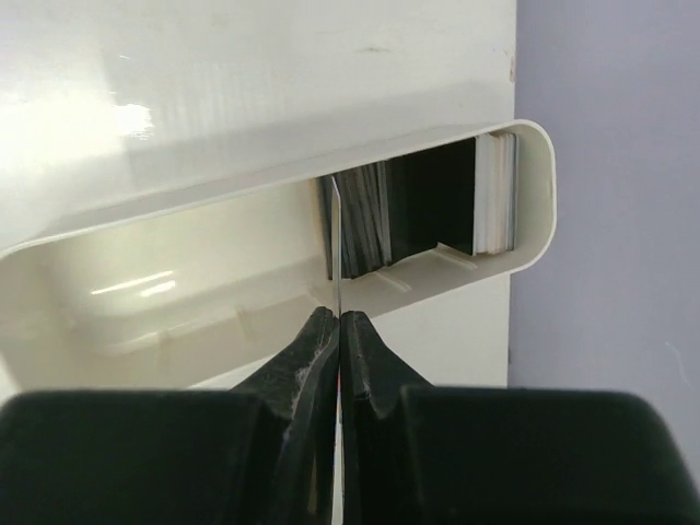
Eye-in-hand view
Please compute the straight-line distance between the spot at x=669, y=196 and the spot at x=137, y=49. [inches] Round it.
roughly 14 in
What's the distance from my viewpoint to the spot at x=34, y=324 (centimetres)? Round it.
roughly 23 cm
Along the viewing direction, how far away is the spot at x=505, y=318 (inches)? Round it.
roughly 17 in
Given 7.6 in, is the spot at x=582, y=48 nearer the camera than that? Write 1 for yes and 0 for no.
0
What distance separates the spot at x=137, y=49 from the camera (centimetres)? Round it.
roughly 26 cm
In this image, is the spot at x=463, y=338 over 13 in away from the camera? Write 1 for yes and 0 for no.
1
